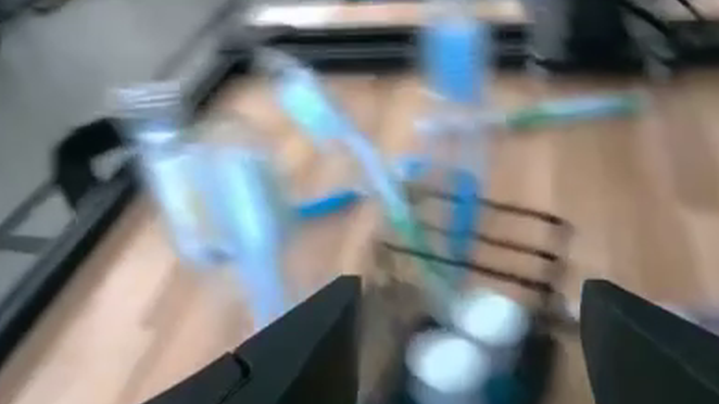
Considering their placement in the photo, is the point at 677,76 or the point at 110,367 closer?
the point at 110,367

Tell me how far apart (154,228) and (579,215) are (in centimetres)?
30.1

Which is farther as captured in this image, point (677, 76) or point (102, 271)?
point (677, 76)

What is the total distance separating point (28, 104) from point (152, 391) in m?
2.578

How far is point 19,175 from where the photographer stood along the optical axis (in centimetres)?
213.4

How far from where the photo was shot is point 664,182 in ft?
1.315

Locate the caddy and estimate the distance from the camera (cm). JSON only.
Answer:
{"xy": [462, 364], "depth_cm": 20.0}

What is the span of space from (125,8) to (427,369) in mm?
3507

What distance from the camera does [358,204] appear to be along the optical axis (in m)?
0.434

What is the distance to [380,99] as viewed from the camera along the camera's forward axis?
0.546 m

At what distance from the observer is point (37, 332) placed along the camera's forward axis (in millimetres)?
388

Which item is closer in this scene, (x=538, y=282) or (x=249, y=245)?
(x=249, y=245)

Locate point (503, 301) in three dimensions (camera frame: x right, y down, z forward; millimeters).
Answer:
(53, 36, 216)

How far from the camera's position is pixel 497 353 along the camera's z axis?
20.4 cm

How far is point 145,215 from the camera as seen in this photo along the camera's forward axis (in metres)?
0.466

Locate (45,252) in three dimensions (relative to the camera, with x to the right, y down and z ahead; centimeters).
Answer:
(-21.0, 3.4, 42.4)

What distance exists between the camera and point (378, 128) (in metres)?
0.510

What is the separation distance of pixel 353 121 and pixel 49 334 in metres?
0.276
